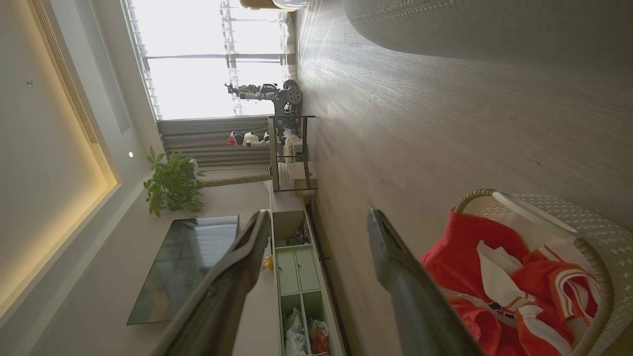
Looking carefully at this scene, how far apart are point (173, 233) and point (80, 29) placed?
8.823 ft

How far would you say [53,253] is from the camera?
2.066 m

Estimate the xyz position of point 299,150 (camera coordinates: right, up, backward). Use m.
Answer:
(-0.193, 0.310, -2.897)

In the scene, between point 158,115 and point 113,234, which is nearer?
point 113,234

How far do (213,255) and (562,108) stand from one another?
8.054ft

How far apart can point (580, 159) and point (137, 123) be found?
4.542 metres

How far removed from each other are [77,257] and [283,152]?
2.364 meters

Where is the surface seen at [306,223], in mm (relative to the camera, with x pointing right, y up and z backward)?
(-83, -426, -2269)

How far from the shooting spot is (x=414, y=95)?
2.478 feet

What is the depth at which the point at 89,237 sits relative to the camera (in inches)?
100.12

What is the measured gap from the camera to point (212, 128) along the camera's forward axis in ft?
11.943

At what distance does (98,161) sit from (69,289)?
1688 mm

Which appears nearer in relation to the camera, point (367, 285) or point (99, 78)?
point (367, 285)

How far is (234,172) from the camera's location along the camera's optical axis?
3540 mm

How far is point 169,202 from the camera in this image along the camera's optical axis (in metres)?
3.065

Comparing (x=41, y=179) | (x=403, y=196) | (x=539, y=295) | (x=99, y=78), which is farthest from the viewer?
(x=99, y=78)

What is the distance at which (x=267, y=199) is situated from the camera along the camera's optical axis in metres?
3.055

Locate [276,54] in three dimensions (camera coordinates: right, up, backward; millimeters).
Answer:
(-548, 1710, -3428)

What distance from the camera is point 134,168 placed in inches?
139.37

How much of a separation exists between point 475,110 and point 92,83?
4032 millimetres

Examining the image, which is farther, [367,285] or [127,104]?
[127,104]

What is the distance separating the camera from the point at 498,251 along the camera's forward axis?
400mm

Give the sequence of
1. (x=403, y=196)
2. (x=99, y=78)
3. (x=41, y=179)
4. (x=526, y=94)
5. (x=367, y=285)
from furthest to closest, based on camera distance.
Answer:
(x=99, y=78) > (x=41, y=179) > (x=367, y=285) > (x=403, y=196) > (x=526, y=94)
